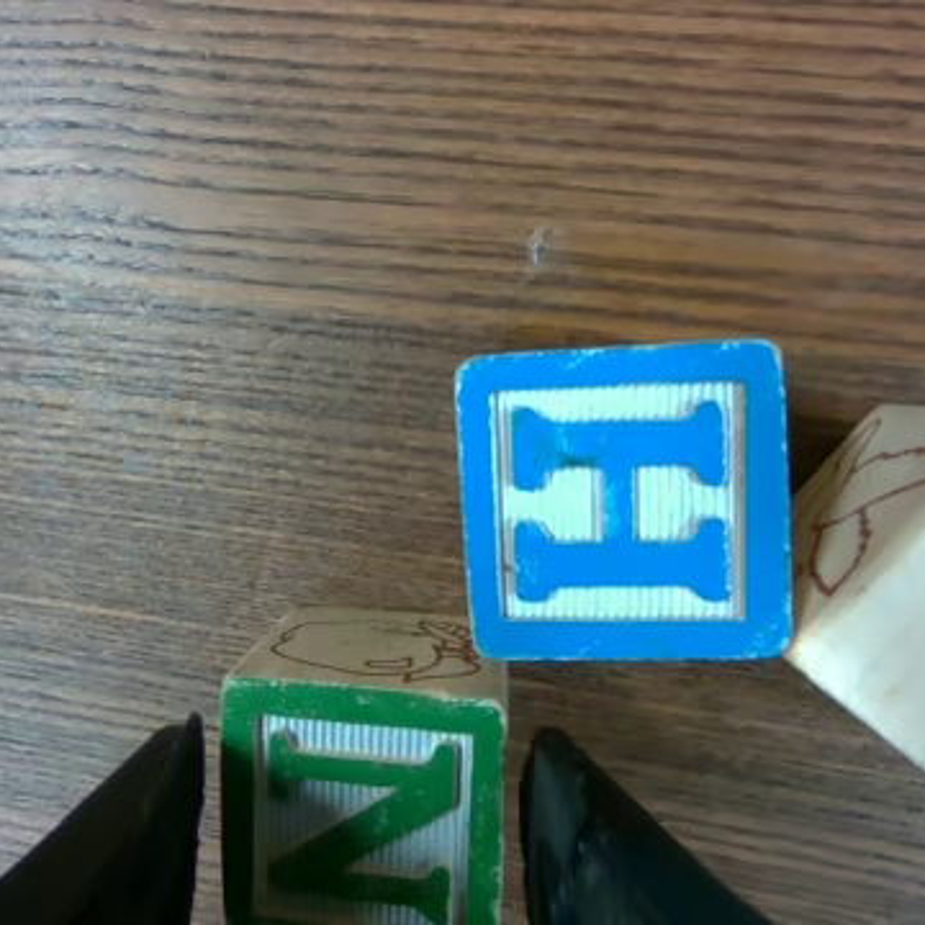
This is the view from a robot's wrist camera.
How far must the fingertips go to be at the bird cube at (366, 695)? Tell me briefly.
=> The straight-line distance between the gripper tips and the bird cube at (366, 695) is 19 millimeters.
